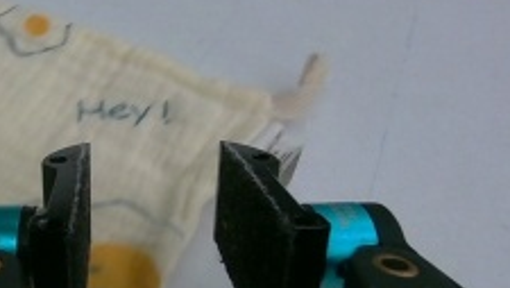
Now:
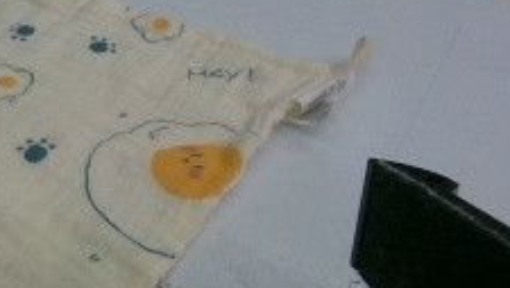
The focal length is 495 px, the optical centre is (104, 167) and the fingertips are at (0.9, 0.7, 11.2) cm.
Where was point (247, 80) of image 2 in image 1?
[162, 122]
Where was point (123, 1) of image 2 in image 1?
out of view
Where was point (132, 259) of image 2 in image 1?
out of view
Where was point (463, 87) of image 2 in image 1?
[431, 116]
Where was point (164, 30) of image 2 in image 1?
[42, 35]
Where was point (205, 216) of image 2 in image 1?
out of view
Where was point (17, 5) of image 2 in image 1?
out of view
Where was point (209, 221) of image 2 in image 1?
out of view
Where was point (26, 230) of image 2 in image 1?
out of view
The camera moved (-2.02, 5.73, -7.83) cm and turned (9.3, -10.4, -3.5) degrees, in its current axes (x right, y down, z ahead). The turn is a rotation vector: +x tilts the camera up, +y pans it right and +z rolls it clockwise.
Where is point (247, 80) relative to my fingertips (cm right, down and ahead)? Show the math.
Match in image 1: (162, 122)
Lens distortion: small
With the camera's turn undone = (162, 122) rotated by (-9.3, 10.4, 3.5) degrees = (256, 209)
Parallax in y = 209 − 80 = 129 px
Pixels from centre = 209 − 167 = 42 px
Depth = (focal length × move down − pixels from centre × move ahead) / parallax = (495 × 5.73 − 42 × (-7.83)) / 129 = (2836.35 − (-328.86)) / 129 = 3165.21 / 129 = 24.5 cm
Right of the camera = (x − centre x) × depth / focal length = (247 − 104) × 24.5 / 495 = 7.1 cm
Down from the camera = (y − centre y) × depth / focal length = (80 − 167) × 24.5 / 495 = -4.3 cm
Offset = (right, down, depth) − fingertips = (7.1, -4.3, 24.5) − (0.9, 0.7, 11.2) = (6.2, -5.0, 13.3) cm
If I closed now, would that point be between the fingertips? no
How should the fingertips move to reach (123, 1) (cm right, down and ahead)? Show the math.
Match in image 1: out of view, so can't triangulate
Depth by eye ≈ 30.1 cm
Right of the camera = (x − centre x) × depth / focal length = (123 − 104) × 30.1 / 495 = 1.2 cm
Down from the camera = (y − centre y) × depth / focal length = (1 − 167) × 30.1 / 495 = -10.1 cm
Offset = (right, down, depth) − fingertips = (1.2, -10.1, 30.1) − (0.9, 0.7, 11.2) = (0.3, -10.8, 18.9) cm
If I closed now, would that point be between the fingertips? no
